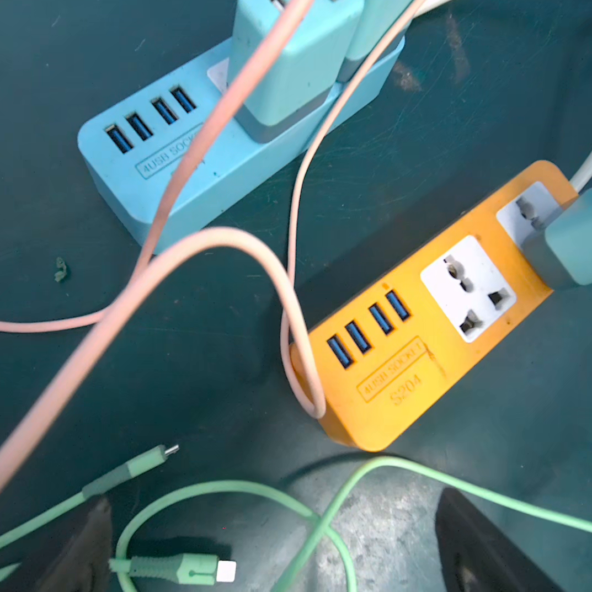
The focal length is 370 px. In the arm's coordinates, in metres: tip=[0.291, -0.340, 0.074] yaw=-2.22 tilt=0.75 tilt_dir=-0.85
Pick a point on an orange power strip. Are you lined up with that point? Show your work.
Orange power strip: pixel (412, 333)
Going straight down, the gripper lands at: (245, 459)
Offset right in the image ≈ 0.063 m
Offset up in the image ≈ 0.045 m
Image right, in the arm's axes = (cos(yaw), sin(yaw)) = (cos(-2.22), sin(-2.22)) = (-0.605, -0.797)
Image up, in the arm's axes = (-sin(yaw), cos(yaw)) = (0.797, -0.605)
Move = offset right × image right + offset up × image up = 0.063 × (-0.605, -0.797) + 0.045 × (0.797, -0.605) = (-0.002, -0.077) m
Target = tip + move = (0.291, -0.340) + (-0.002, -0.077) = (0.289, -0.417) m
Distance to move = √((-0.002)² + (-0.077)²) = 0.077 m
Lined up (within 0.02 m)? 0.077 ≥ 0.02, so no
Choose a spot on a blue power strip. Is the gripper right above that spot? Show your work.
Blue power strip: pixel (136, 140)
Going straight down, the gripper lands at: (245, 459)
Offset right in the image ≈ -0.048 m
Offset up in the image ≈ 0.115 m
Image right, in the arm's axes = (cos(yaw), sin(yaw)) = (cos(-2.22), sin(-2.22)) = (-0.605, -0.797)
Image up, in the arm's axes = (-sin(yaw), cos(yaw)) = (0.797, -0.605)
Move = offset right × image right + offset up × image up = -0.048 × (-0.605, -0.797) + 0.115 × (0.797, -0.605) = (0.121, -0.031) m
Target = tip + move = (0.291, -0.340) + (0.121, -0.031) = (0.412, -0.371) m
Distance to move = √(0.121² + (-0.031)²) = 0.125 m
Lined up (within 0.02 m)? 0.125 ≥ 0.02, so no
